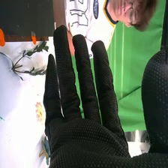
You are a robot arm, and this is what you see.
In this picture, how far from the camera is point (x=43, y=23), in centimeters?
The camera is 25.2 cm from point (x=43, y=23).
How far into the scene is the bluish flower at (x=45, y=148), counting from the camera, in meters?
Its depth is about 0.246 m.
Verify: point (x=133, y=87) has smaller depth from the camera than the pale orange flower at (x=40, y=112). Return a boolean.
false
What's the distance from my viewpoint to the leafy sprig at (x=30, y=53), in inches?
That's 8.0 in.
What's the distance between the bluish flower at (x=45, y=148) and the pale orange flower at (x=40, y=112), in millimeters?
Somewhere around 64 mm.
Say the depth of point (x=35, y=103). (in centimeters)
Looks like 21.8 cm.
